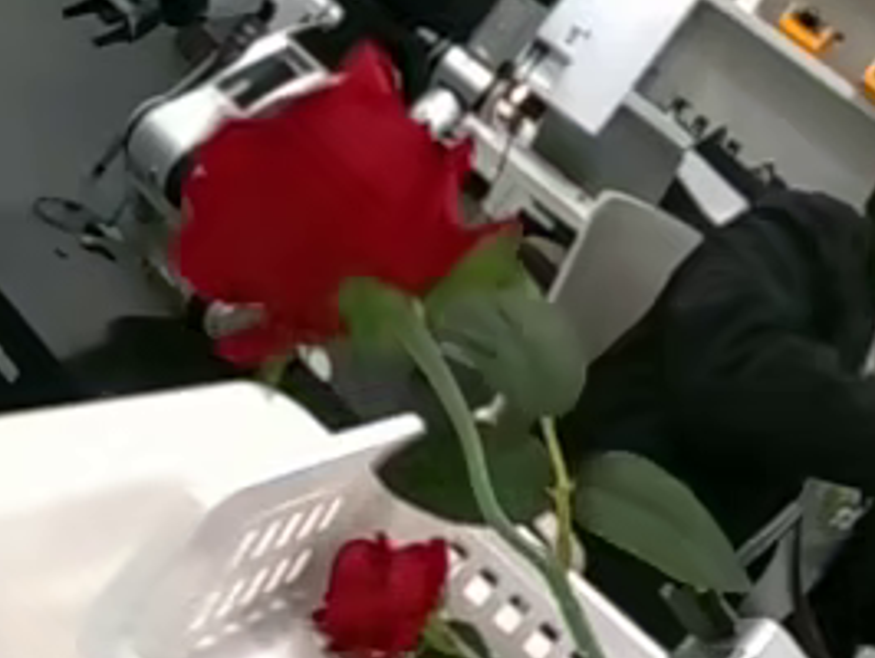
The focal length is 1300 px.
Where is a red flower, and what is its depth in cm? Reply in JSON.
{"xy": [376, 600], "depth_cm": 72.5}
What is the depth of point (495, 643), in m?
0.794
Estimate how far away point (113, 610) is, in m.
0.592
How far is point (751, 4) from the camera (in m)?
5.804
